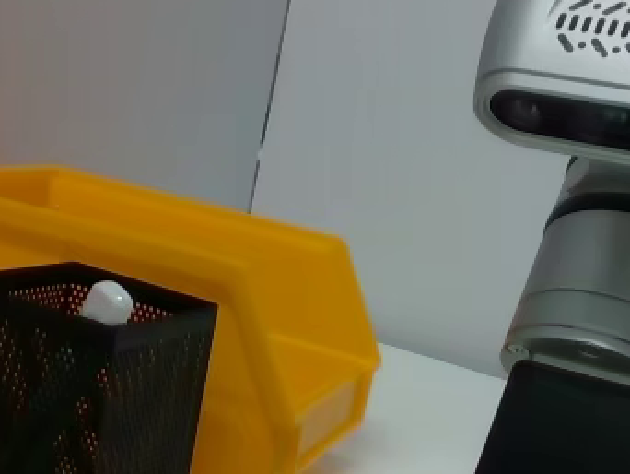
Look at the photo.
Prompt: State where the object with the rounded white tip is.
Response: in the black container

Prompt: How much distance lies between the white-capped stick @ (105,301) and the pen holder @ (59,432), point to point? Reply in plain English.
Response: Measured in 3D, the distance from the white-capped stick @ (105,301) to the pen holder @ (59,432) is 5.0 cm.

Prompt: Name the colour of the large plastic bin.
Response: The large plastic bin is yellow-orange.

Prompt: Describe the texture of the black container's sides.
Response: Its sides are a mesh with many small holes.

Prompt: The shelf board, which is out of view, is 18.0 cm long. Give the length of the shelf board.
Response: The shelf board is 18.0 cm long.

